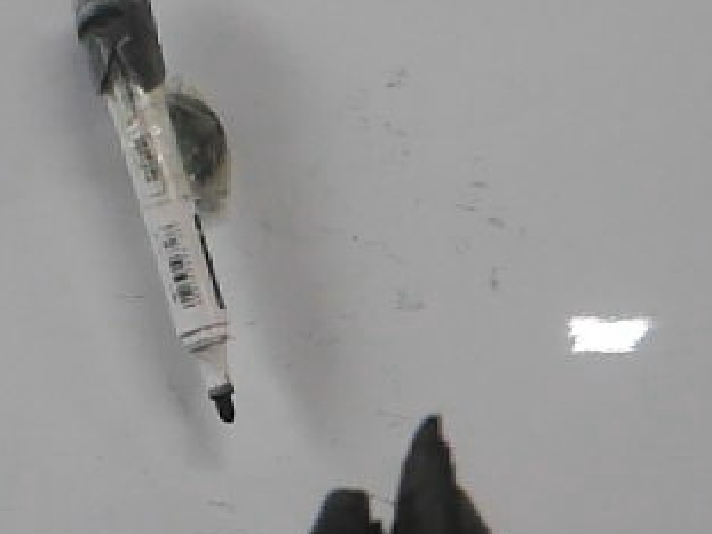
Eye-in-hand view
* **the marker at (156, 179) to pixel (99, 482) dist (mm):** 92
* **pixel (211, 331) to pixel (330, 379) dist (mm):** 41
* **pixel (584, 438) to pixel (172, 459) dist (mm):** 121
